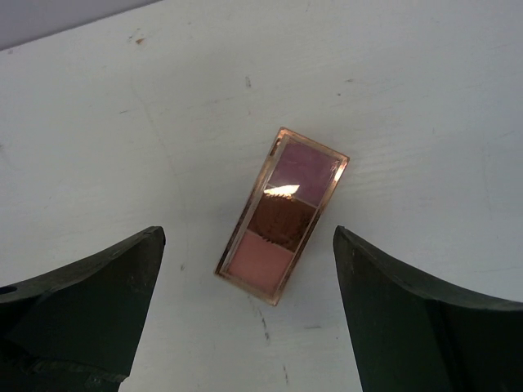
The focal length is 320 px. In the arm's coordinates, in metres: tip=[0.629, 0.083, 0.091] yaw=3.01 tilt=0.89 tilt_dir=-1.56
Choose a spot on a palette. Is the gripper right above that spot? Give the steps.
Palette: at (298, 177)
Going straight down, the gripper lands at: (267, 225)
Error right in the image ≈ 0.020 m
Error up in the image ≈ 0.030 m
Image right, in the arm's axes = (cos(yaw), sin(yaw)) = (cos(3.01), sin(3.01)) = (-0.991, 0.131)
Image up, in the arm's axes = (-sin(yaw), cos(yaw)) = (-0.131, -0.991)
Move = error right · image right + error up · image up = 0.020 · (-0.991, 0.131) + 0.030 · (-0.131, -0.991) = (-0.024, -0.027) m
New position = tip + move = (0.629, 0.083) + (-0.024, -0.027) = (0.605, 0.056) m
Length of the move = √((-0.024)² + (-0.027)²) = 0.036 m
Lined up (within 0.02 m)? 0.036 ≥ 0.02, so no
